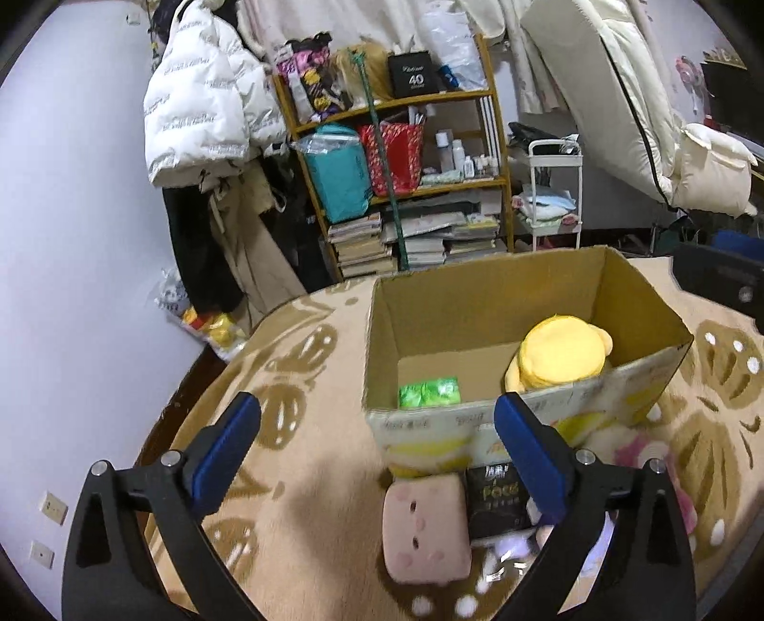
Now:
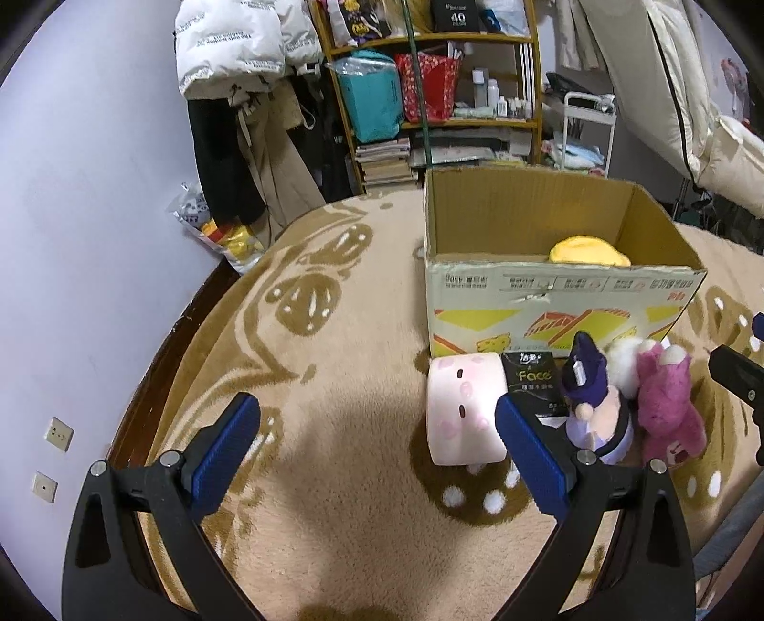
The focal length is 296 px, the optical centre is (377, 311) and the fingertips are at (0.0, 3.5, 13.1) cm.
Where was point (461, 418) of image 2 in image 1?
[415, 549]
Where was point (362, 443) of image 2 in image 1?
[330, 558]
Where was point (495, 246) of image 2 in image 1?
[460, 343]
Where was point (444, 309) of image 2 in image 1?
[393, 445]
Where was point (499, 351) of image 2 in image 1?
[461, 469]
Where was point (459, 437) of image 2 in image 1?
[417, 563]
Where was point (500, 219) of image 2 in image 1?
[461, 317]
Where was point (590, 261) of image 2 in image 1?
[555, 367]
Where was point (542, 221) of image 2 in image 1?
[509, 309]
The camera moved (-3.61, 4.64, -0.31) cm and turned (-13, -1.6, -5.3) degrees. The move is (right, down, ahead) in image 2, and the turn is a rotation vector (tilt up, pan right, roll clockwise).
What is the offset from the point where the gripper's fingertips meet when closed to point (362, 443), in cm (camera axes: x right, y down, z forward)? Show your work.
In image 1: (330, 558)
Lens distortion: too large to triangulate
Depth by eye ≈ 21.5 cm
Right of the camera ≈ -1.2 cm
Down from the camera ≈ 10.3 cm
Offset = (right, down, depth) - fingertips = (-1.2, 10.3, 21.5) - (0.0, 3.5, 13.1) = (-1.2, 6.8, 8.4) cm
Between the fingers? no
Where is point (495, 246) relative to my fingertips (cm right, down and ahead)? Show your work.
In image 1: (460, 343)
Lens distortion: too large to triangulate
Depth by eye ≈ 31.2 cm
Right of the camera ≈ 13.4 cm
Down from the camera ≈ -7.5 cm
Offset = (right, down, depth) - fingertips = (13.4, -7.5, 31.2) - (0.0, 3.5, 13.1) = (13.4, -11.0, 18.1) cm
Between the fingers? no
